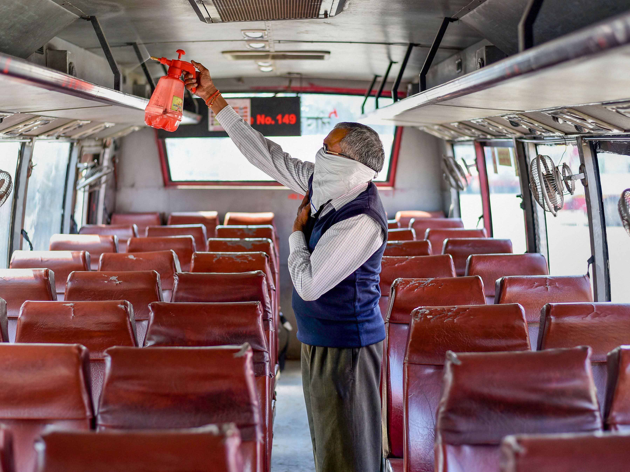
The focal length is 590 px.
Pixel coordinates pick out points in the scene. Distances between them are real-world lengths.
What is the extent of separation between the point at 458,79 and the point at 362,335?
1.82 m

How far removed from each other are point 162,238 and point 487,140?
13.4 ft

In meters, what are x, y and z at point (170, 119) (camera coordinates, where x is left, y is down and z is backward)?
(0.86, -0.69, -3.50)

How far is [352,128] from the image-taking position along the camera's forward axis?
2.59 m

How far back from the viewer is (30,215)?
715 centimetres

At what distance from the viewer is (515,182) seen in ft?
23.0

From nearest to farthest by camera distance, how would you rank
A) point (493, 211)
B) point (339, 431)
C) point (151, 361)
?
1. point (151, 361)
2. point (339, 431)
3. point (493, 211)

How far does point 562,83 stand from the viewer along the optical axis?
2.78 meters

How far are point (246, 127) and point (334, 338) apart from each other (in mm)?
1331

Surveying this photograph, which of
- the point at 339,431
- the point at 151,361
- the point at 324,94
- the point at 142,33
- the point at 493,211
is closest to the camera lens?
the point at 151,361

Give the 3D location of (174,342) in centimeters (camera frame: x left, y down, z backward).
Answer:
(65, 49, -274)

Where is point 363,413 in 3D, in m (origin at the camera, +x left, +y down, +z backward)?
(-0.22, 0.81, -2.69)

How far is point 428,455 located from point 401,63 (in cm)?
507

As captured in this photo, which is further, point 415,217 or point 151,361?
point 415,217

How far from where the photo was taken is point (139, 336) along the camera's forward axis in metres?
3.80

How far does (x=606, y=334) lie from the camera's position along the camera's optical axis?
282 centimetres

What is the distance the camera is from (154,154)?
9.73 meters

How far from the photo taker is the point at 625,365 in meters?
2.05

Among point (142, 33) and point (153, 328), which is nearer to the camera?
point (153, 328)

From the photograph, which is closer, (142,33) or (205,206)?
(142,33)

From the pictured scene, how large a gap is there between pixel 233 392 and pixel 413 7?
3585 mm

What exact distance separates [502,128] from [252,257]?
2740 millimetres

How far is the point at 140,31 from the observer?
553cm
